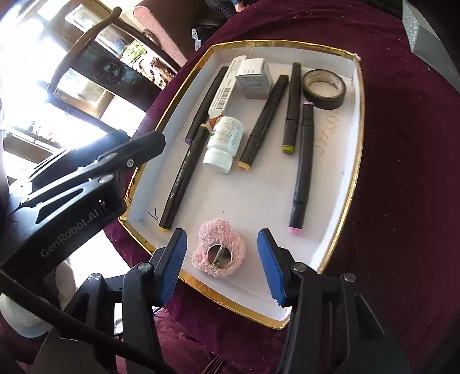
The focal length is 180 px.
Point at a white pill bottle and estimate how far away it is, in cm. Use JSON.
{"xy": [223, 141], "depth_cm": 17.1}
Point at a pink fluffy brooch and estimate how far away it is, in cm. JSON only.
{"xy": [220, 249], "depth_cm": 15.4}
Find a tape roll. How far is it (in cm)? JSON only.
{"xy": [323, 89], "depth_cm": 16.1}
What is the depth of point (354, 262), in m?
0.122
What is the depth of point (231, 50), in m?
0.215
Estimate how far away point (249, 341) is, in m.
0.139
